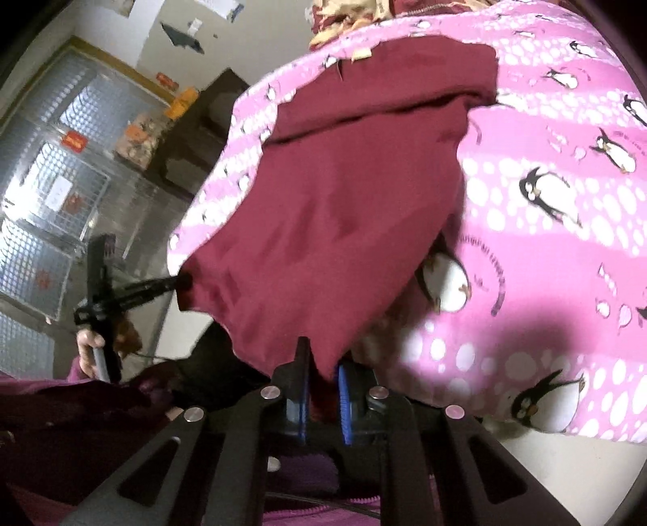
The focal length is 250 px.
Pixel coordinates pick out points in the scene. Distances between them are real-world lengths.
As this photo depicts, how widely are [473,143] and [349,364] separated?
0.200m

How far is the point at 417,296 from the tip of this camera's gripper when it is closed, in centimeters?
7.2

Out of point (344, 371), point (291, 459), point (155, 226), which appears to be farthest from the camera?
point (155, 226)

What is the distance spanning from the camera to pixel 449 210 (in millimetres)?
139

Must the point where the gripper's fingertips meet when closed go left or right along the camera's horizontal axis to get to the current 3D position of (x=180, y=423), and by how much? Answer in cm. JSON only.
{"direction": "left", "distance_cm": 4.4}

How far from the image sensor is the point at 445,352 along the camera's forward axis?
13.2cm

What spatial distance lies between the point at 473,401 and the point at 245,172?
52.1cm

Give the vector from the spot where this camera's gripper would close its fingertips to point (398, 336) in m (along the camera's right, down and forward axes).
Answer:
(0.051, 0.002, 0.024)

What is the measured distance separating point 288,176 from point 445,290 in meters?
0.259

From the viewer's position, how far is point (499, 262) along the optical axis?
0.126 m

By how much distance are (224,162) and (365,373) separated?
0.635m

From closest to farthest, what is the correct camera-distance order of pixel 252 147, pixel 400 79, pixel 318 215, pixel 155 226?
pixel 318 215
pixel 400 79
pixel 252 147
pixel 155 226

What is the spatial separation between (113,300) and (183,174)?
2.188 metres

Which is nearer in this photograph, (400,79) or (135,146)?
(400,79)

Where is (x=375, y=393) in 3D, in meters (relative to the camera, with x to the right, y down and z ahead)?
(0.019, 0.039, 0.075)

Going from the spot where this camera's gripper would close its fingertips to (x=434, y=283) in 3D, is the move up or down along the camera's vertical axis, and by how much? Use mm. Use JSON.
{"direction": "up", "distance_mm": 34}

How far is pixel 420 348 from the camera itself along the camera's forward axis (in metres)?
0.143

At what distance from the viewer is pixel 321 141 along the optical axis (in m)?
0.309

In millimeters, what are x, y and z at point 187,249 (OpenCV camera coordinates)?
(-270, -59, 457)

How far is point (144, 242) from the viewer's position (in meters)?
1.953

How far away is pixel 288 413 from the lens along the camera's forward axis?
0.072 meters

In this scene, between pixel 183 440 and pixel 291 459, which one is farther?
pixel 291 459

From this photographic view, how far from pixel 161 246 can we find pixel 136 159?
90.8 centimetres

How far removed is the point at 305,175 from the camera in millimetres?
293

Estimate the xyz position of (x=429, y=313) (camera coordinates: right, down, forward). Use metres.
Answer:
(0.070, 0.022, 0.146)

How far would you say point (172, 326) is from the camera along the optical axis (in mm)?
1730

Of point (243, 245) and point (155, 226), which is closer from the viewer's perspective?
point (243, 245)
